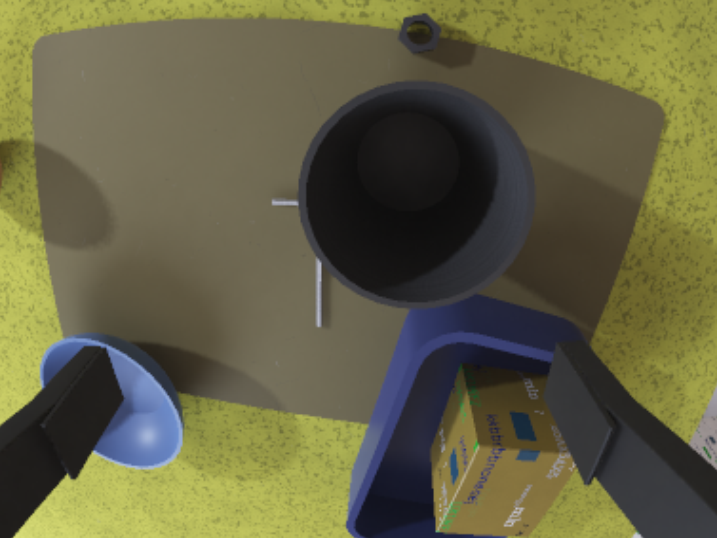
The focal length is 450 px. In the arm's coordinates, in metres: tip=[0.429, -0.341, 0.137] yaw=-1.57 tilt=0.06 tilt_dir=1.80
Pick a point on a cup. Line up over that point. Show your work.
Cup: pixel (417, 194)
Spot straight below the gripper: (361, 199)
Offset right in the picture ≈ 0.030 m
Offset up in the picture ≈ 0.000 m
Picture right, in the arm's axes = (cos(yaw), sin(yaw)) = (cos(-1.57), sin(-1.57)) = (0.001, -1.000)
Picture up, in the arm's axes = (-sin(yaw), cos(yaw)) = (1.000, 0.001)
Move = offset right × picture right + offset up × picture up = 0.030 × (0.001, -1.000) + 0.000 × (1.000, 0.001) = (0.000, -0.030) m
New position = tip + move = (0.429, -0.341) + (0.000, -0.030) = (0.429, -0.371) m
Distance to move = √(0.000² + (-0.030)²) = 0.030 m
Lined up before moving (within 0.02 m)? 0.030 ≥ 0.02, so no
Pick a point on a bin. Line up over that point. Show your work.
Bin: pixel (407, 455)
Spot straight below the gripper: (361, 199)
Offset right in the picture ≈ 0.032 m
Offset up in the picture ≈ -0.202 m
Picture right, in the arm's axes = (cos(yaw), sin(yaw)) = (cos(-1.57), sin(-1.57)) = (0.001, -1.000)
Picture up, in the arm's axes = (-sin(yaw), cos(yaw)) = (1.000, 0.001)
Move = offset right × picture right + offset up × picture up = 0.032 × (0.001, -1.000) + (-0.202) × (1.000, 0.001) = (-0.202, -0.032) m
New position = tip + move = (0.429, -0.341) + (-0.202, -0.032) = (0.227, -0.373) m
Distance to move = √((-0.202)² + (-0.032)²) = 0.205 m
Lined up before moving (within 0.02 m)? 0.205 ≥ 0.02, so no
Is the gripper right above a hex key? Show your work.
Hex key: pixel (320, 269)
Spot straight below the gripper: (361, 199)
Offset right in the picture ≈ -0.026 m
Offset up in the picture ≈ -0.046 m
Picture right, in the arm's axes = (cos(yaw), sin(yaw)) = (cos(-1.57), sin(-1.57)) = (0.001, -1.000)
Picture up, in the arm's axes = (-sin(yaw), cos(yaw)) = (1.000, 0.001)
Move = offset right × picture right + offset up × picture up = -0.026 × (0.001, -1.000) + (-0.046) × (1.000, 0.001) = (-0.046, 0.026) m
New position = tip + move = (0.429, -0.341) + (-0.046, 0.026) = (0.383, -0.315) m
Distance to move = √((-0.046)² + 0.026²) = 0.053 m
Lined up (within 0.02 m)? 0.053 ≥ 0.02, so no
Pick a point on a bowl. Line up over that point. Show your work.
Bowl: pixel (141, 409)
Spot straight below the gripper: (361, 199)
Offset right in the picture ≈ -0.184 m
Offset up in the picture ≈ -0.167 m
Picture right, in the arm's axes = (cos(yaw), sin(yaw)) = (cos(-1.57), sin(-1.57)) = (0.001, -1.000)
Picture up, in the arm's axes = (-sin(yaw), cos(yaw)) = (1.000, 0.001)
Move = offset right × picture right + offset up × picture up = -0.184 × (0.001, -1.000) + (-0.167) × (1.000, 0.001) = (-0.167, 0.184) m
New position = tip + move = (0.429, -0.341) + (-0.167, 0.184) = (0.262, -0.157) m
Distance to move = √((-0.167)² + 0.184²) = 0.248 m
Lined up before moving (within 0.02 m)? 0.248 ≥ 0.02, so no
